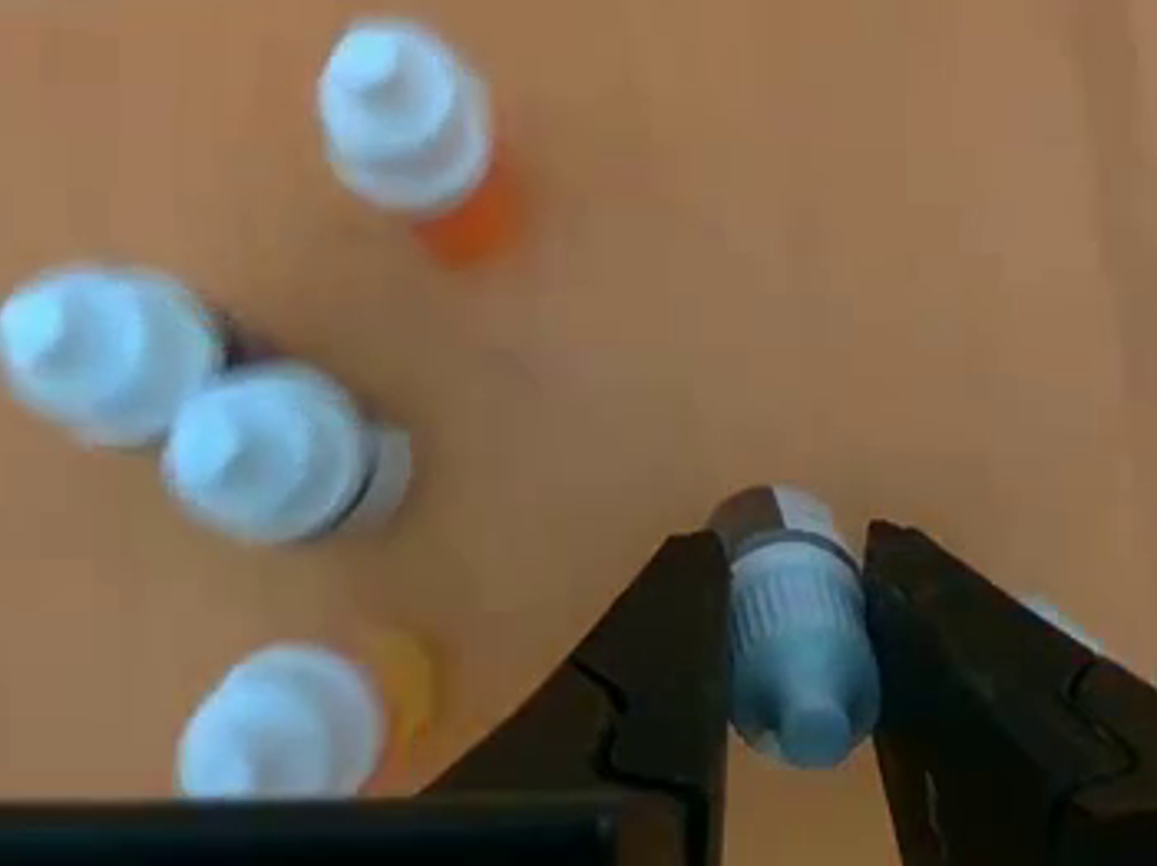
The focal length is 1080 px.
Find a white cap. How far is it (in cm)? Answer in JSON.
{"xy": [104, 338], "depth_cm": 10.3}
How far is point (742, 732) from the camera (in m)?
0.089
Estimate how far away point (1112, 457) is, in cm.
15.0
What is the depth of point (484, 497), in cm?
14.6
